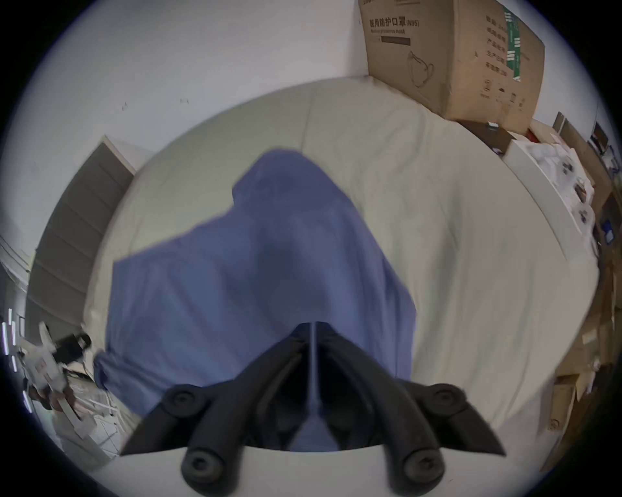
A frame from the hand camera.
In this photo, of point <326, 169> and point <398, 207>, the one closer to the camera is point <398, 207>.
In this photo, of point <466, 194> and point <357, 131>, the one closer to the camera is point <466, 194>.
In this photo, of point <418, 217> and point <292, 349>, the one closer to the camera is point <292, 349>.
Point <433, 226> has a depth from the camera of 8.3 in.
